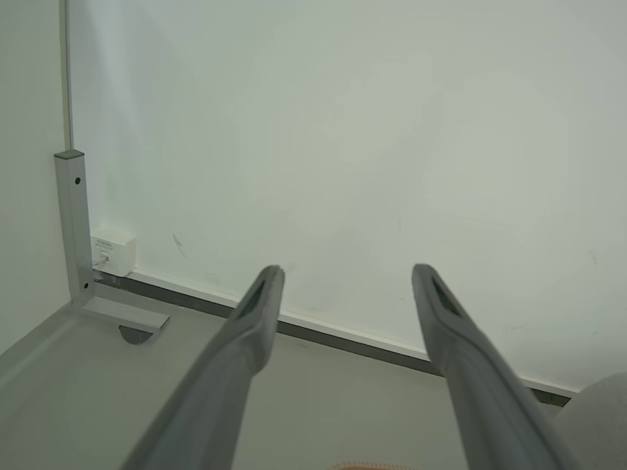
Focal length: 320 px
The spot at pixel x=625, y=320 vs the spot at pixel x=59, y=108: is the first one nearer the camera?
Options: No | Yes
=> No
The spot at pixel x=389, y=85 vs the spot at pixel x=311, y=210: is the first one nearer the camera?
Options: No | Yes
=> Yes
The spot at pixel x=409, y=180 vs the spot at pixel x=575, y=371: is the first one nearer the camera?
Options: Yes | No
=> Yes
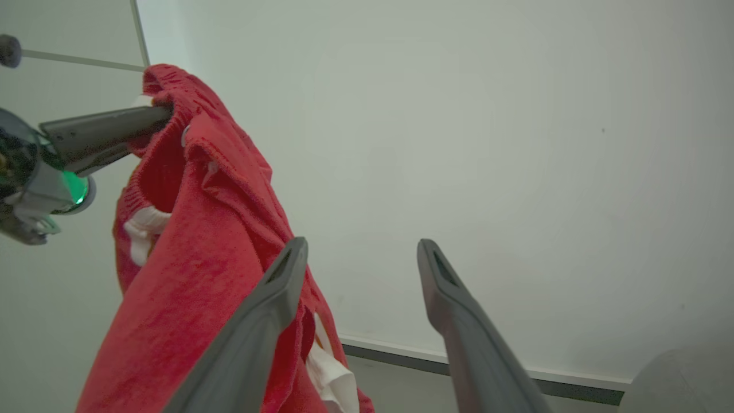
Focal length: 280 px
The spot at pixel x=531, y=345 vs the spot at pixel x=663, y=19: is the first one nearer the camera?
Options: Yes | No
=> No
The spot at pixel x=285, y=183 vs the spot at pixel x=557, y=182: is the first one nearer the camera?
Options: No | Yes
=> No
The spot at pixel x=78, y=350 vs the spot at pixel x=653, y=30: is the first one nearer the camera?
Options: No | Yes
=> No
